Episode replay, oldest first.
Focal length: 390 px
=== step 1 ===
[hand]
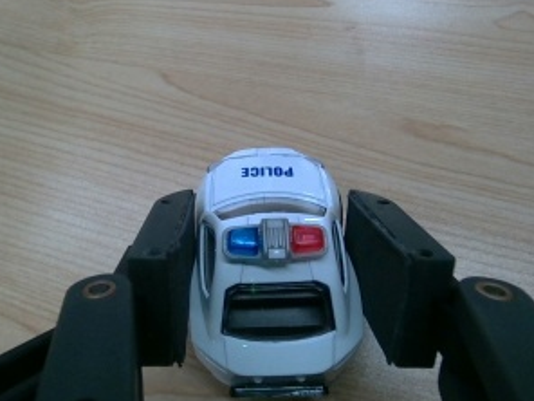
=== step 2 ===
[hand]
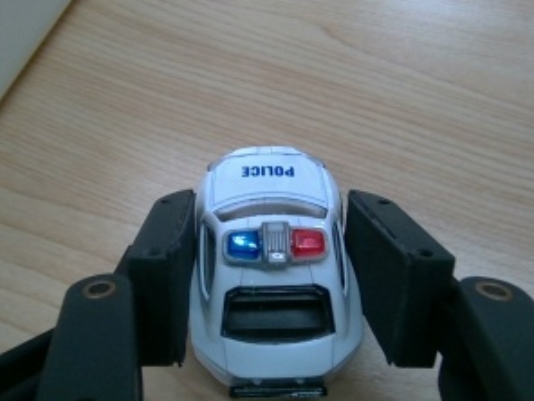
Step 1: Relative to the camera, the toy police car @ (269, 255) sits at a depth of 80 mm.
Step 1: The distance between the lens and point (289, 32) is 156 mm.
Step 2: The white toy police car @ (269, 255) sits 80 mm from the camera.
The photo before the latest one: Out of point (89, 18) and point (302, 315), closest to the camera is point (302, 315).
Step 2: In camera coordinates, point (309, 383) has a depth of 81 mm.
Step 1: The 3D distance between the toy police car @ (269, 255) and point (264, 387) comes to 27 mm.
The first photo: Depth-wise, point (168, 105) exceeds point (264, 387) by 62 mm.
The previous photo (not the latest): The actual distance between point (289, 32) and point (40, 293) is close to 130 mm.
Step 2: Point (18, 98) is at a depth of 141 mm.
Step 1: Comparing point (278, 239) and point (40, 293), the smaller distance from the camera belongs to point (278, 239).
